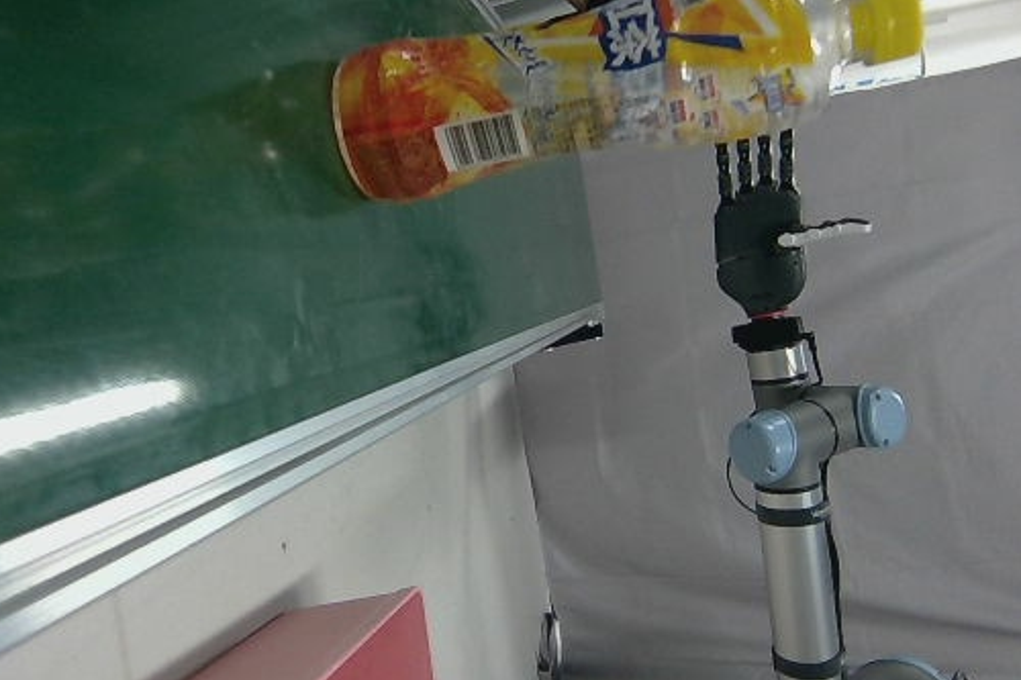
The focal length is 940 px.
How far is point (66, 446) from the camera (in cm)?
18.0
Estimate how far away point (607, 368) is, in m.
1.589
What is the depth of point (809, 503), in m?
1.065
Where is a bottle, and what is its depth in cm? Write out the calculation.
Pixel: (727, 52)
Edge pixels: (615, 0), (643, 142)
Size in pixels = √((643 - 615)² + (142 - 0)²) = 145 px
Real size ≈ 5.4 cm
Depth = focal length × real size / size in pixels = 940 × 5.4 / 145 = 35.0 cm
